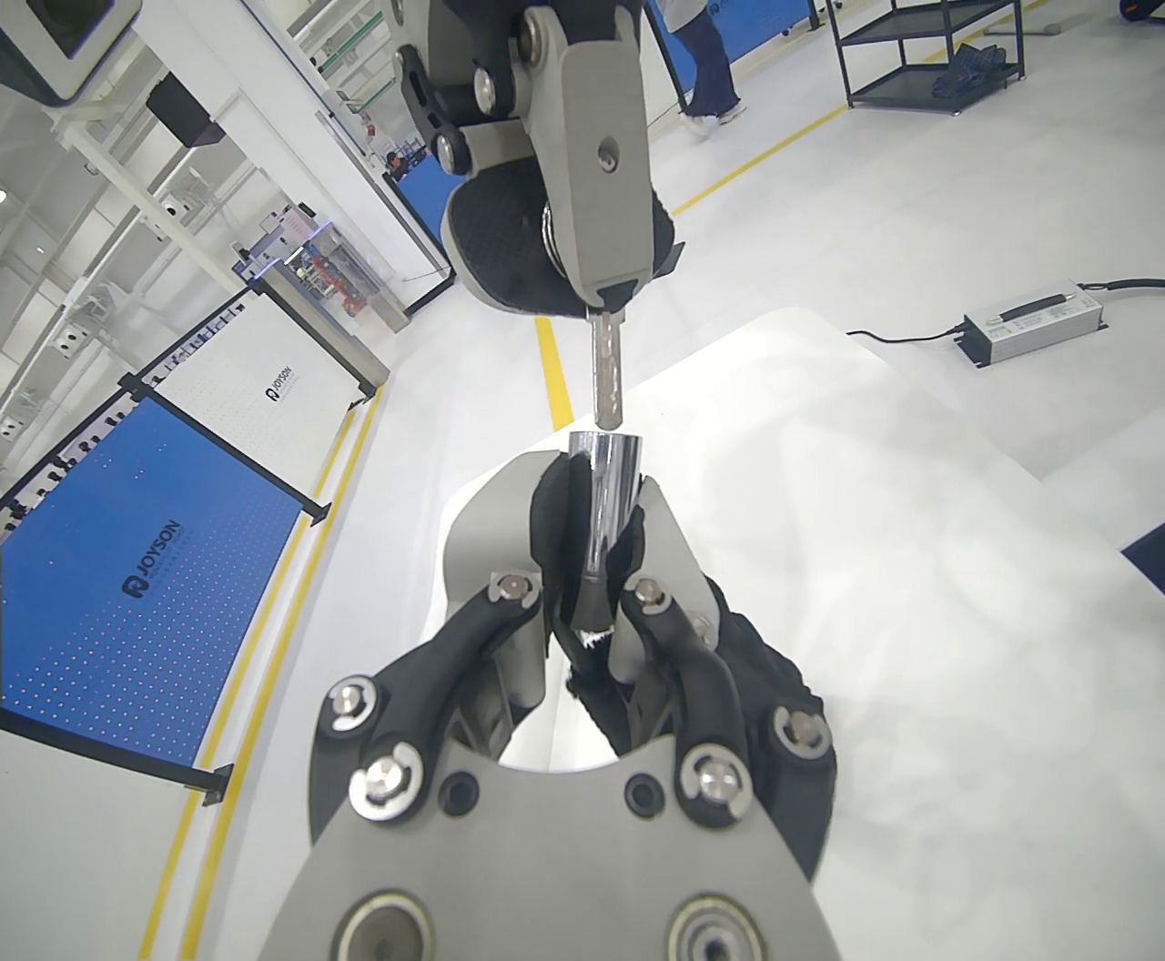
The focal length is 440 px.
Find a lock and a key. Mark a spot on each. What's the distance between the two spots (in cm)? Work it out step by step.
Lock: at (609, 473), depth ≈ 10.8 cm
Key: at (609, 381), depth ≈ 11.2 cm
Offset in the image plane ≈ 2.4 cm
Depth offset = 11.2 − 10.8 = 0.4 cm
Straight-line distance = √(offset in the image plane² + depth offset²) = √(2.4² + 0.4²) = 2.4 cm
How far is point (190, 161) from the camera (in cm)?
415.8
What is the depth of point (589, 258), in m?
0.100
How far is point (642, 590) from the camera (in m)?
0.090
